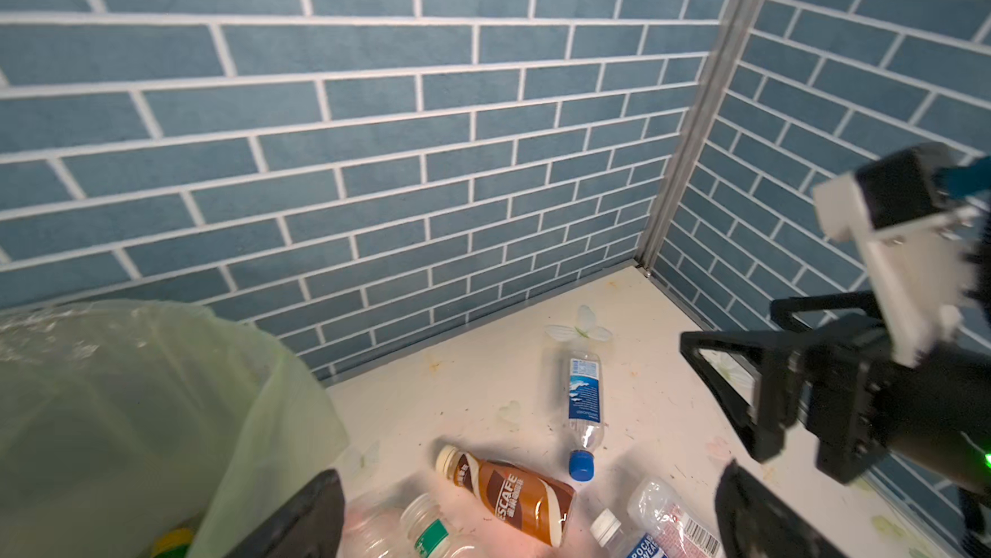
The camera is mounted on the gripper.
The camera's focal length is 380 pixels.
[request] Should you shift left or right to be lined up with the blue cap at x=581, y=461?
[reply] Right
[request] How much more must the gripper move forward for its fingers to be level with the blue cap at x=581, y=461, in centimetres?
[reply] 25.5 centimetres
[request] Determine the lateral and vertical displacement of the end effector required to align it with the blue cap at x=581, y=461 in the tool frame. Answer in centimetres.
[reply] Right by 7.1 centimetres and down by 32.7 centimetres
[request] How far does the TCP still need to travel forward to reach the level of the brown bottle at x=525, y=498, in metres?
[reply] 0.201 metres
